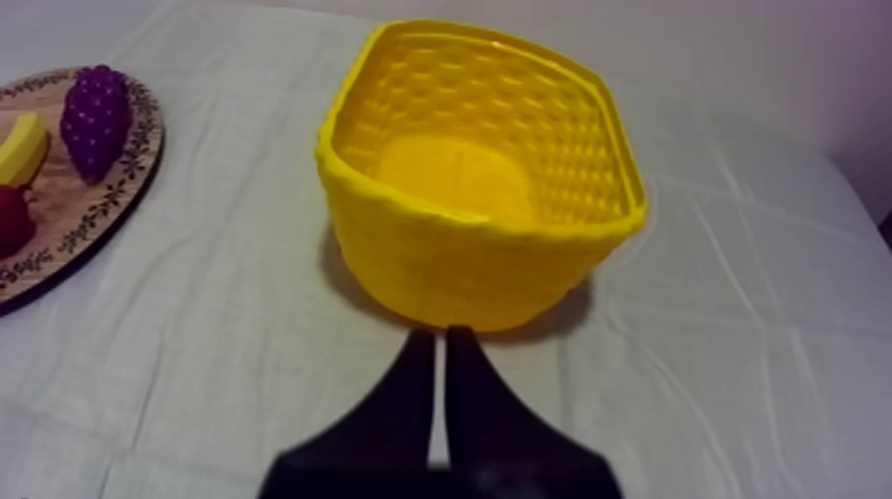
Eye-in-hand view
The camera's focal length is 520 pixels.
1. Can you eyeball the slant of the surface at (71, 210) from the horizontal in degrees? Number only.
9
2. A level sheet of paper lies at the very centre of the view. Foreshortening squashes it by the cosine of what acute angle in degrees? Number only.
43
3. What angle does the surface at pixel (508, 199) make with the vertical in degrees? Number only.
89
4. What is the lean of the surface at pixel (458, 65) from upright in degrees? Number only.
5
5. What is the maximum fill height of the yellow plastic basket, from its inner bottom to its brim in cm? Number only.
10.5
